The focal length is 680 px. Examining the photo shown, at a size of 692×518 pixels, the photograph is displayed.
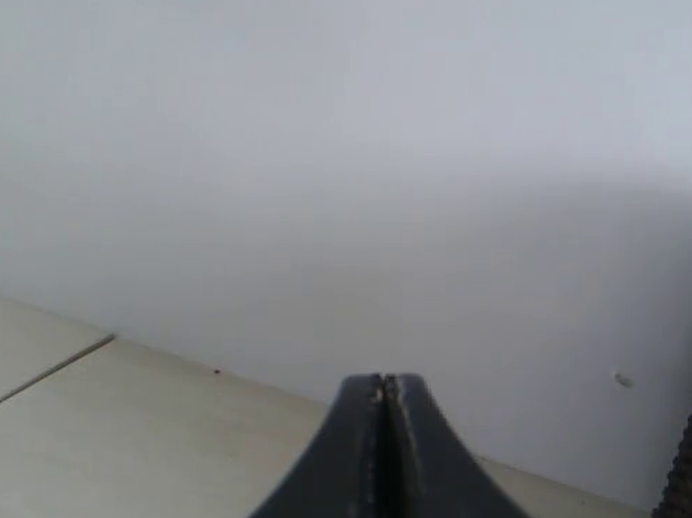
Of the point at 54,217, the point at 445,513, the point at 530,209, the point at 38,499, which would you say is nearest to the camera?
the point at 445,513

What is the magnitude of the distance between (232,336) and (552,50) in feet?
1.42

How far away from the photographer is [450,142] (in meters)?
0.63

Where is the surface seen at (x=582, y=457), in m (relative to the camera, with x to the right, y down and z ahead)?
(0.236, 0.198, 0.680)

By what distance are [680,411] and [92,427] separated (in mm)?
533

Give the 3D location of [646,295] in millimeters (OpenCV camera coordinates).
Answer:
(275, 33, 618)

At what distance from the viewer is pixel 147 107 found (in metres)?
0.70

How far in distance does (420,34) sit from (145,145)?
305 mm

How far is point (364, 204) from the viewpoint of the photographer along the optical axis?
66.6cm

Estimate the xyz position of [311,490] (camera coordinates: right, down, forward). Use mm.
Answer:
(-4, 27, 81)

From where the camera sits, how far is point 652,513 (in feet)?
2.21

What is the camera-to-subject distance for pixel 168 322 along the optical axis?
0.77 meters

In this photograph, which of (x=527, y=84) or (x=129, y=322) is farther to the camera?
(x=129, y=322)

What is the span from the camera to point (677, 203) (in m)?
0.59

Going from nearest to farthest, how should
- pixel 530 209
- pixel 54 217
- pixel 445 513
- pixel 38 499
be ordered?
1. pixel 445 513
2. pixel 38 499
3. pixel 530 209
4. pixel 54 217

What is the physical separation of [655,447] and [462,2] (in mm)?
457

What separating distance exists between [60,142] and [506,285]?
19.15 inches

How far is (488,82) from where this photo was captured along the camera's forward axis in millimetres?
602

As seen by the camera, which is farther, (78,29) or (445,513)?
(78,29)

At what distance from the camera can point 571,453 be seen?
0.68m

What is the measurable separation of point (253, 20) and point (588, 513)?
0.56 m

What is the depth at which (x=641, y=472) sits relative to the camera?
668 mm

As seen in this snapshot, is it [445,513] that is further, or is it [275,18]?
[275,18]
